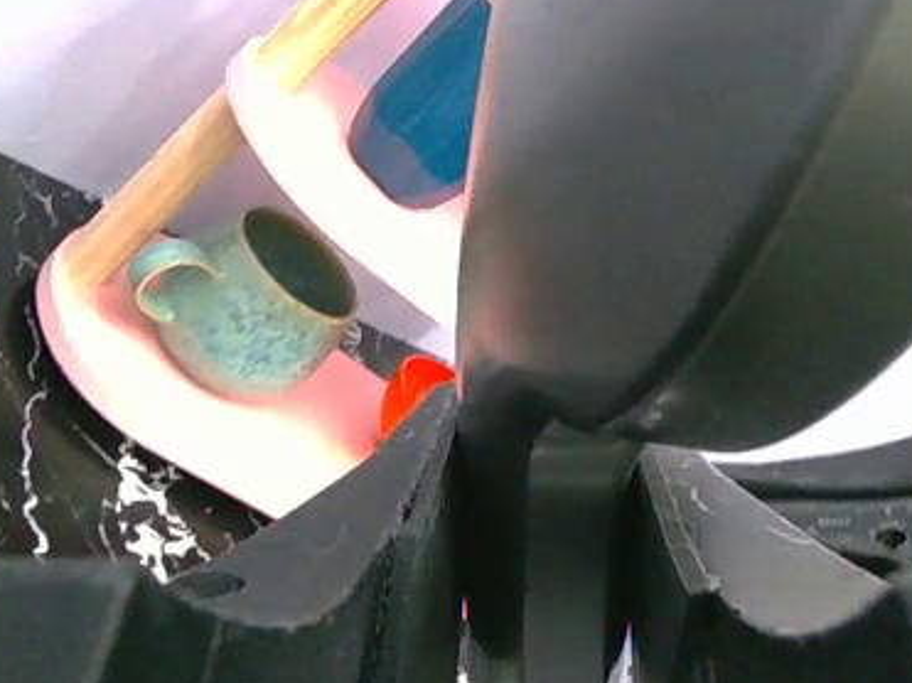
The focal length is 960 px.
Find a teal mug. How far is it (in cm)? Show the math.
Pixel: (249, 300)
Edges: (209, 233), (298, 379)
Span in the image = sqrt((298 - 209)**2 + (379 - 233)**2) = 171 px
Real span ~ 9.8 cm
Distance from the camera = focal length * real span / span in the image = 960 * 9.8 / 171 = 55.0 cm
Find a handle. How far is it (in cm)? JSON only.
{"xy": [156, 259], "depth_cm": 49.9}
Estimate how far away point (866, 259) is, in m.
0.068
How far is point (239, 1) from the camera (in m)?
0.587
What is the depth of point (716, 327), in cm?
7.4
